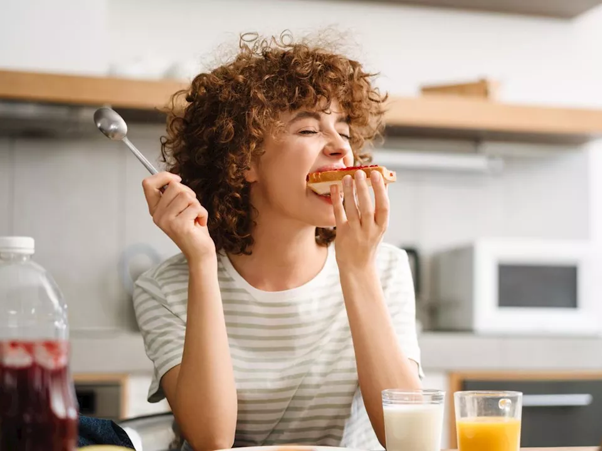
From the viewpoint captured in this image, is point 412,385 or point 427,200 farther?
point 427,200

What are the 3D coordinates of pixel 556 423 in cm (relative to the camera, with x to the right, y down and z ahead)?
(97, 75, 308)

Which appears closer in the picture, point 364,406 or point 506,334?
point 364,406

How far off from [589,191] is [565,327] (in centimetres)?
85

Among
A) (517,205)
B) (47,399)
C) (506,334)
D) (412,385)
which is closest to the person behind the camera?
(47,399)

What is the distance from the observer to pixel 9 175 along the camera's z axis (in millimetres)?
3428

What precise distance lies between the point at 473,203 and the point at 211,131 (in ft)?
7.85

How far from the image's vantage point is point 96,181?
3.46 metres

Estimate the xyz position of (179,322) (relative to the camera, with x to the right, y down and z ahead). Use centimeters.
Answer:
(-23, 18, 154)

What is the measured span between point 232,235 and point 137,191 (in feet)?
6.24

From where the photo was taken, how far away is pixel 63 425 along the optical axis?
26.9 inches

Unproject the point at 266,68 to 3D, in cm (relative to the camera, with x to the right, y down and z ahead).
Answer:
(-7, -32, 166)

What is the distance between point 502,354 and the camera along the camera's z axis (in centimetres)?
319

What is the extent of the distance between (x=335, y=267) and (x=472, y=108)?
6.31 ft

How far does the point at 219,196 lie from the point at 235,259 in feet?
0.44

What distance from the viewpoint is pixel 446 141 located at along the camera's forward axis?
3817 millimetres

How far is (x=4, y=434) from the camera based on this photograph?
0.68 meters

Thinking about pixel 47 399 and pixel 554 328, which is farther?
pixel 554 328

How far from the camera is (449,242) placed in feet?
12.5

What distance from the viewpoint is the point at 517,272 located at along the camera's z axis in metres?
3.36

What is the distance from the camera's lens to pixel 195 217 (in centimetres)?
137

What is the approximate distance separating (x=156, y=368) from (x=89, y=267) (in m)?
2.02

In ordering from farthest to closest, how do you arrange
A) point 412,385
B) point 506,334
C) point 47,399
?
point 506,334
point 412,385
point 47,399
